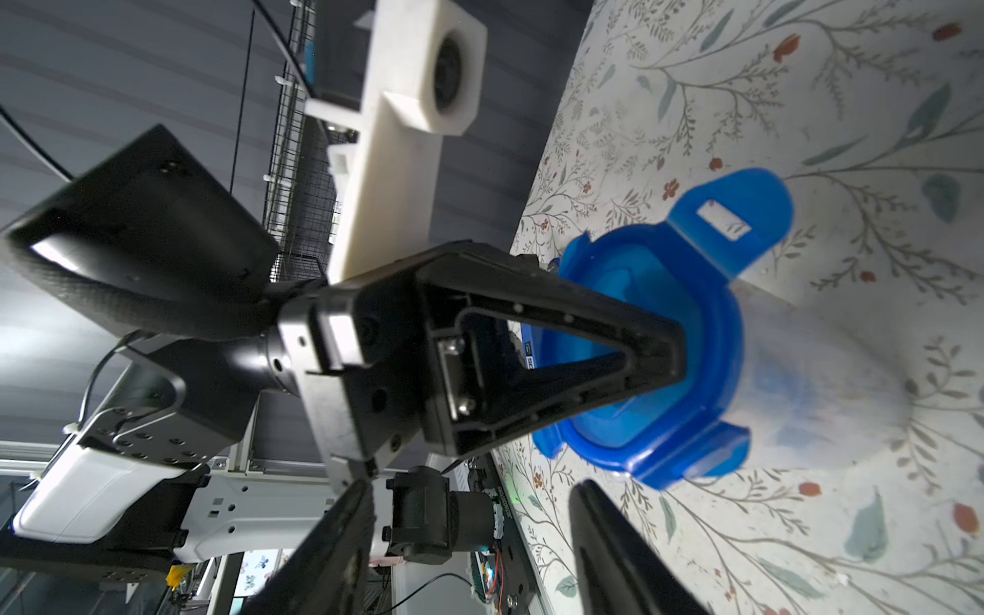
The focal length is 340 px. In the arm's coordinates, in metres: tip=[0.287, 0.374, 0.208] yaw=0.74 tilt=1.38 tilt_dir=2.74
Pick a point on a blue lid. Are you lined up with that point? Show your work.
Blue lid: at (668, 267)
Where the gripper would land if lowered straight down: (862, 536)
Offset right in the image: about 0.046 m (as if seen from straight overhead; perspective puts the point's pixel left of the landing spot)
Offset up in the image: about 0.061 m
Image right, in the arm's axes = (cos(yaw), sin(yaw)) = (cos(0.74), sin(0.74)) = (0.738, 0.674)
Image up, in the arm's axes = (-sin(yaw), cos(yaw)) = (-0.674, 0.738)
Move = offset right * image right + offset up * image up = 0.046 * (0.738, 0.674) + 0.061 * (-0.674, 0.738) = (-0.007, 0.076) m
Goal = tip + move = (0.287, 0.374) + (-0.007, 0.076) = (0.280, 0.450) m
Distance to move = sqrt((-0.007)^2 + 0.076^2) = 0.076 m
Lined up (within 0.02 m)? 0.076 >= 0.02, so no
